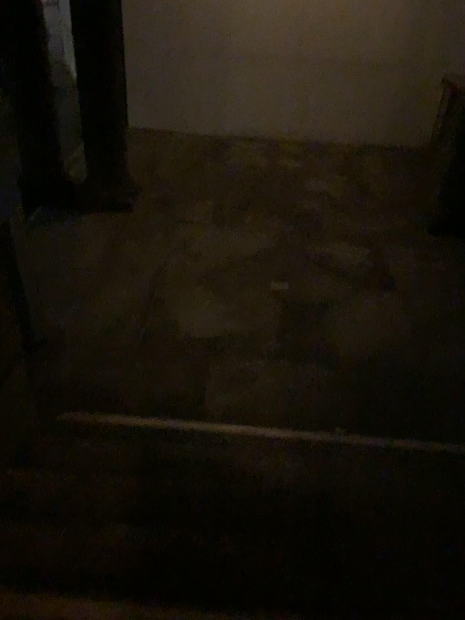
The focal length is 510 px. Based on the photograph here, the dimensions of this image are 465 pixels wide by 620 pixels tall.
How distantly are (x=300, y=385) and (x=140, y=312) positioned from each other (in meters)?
1.29

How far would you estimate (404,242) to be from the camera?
15.8 ft

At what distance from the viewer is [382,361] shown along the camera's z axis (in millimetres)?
3381

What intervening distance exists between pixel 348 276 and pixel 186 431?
230 cm

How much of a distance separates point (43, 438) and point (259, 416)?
111 cm

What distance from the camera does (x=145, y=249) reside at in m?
4.46

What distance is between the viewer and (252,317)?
3.72 m

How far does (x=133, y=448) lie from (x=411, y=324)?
2319mm

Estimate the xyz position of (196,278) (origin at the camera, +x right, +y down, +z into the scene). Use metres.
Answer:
(-0.28, -0.20, 4.11)

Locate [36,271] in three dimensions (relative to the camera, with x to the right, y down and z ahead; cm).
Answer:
(-152, -25, 398)

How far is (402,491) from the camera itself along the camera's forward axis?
6.72 feet

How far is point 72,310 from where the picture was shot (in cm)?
367

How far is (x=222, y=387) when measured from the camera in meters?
3.09

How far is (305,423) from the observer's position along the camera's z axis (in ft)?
8.98

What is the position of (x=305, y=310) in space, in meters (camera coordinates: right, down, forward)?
(0.55, 0.05, 3.82)

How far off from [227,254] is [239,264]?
19cm

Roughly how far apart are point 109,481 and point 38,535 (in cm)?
37

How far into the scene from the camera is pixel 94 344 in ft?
11.1
